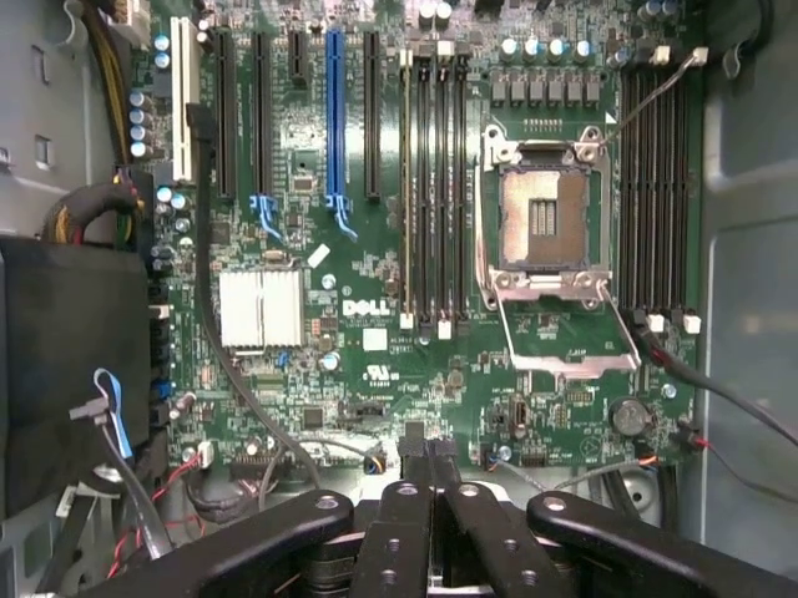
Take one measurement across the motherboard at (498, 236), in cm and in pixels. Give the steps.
True size ≈ 30.9 cm
Edges: (155, 236), (697, 236)
Size in the image = 697 - 155 = 542 px
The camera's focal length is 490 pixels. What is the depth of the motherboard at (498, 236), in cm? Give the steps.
Depth = focal length · true size / size in the image = 490 · 30.9 / 542 = 27.9 cm
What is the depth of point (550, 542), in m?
0.10
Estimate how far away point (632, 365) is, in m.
0.23
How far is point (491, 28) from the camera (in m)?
0.27
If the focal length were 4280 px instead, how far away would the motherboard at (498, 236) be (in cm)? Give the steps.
Depth = focal length · true size / size in the image = 4280 · 30.9 / 542 = 244.0 cm
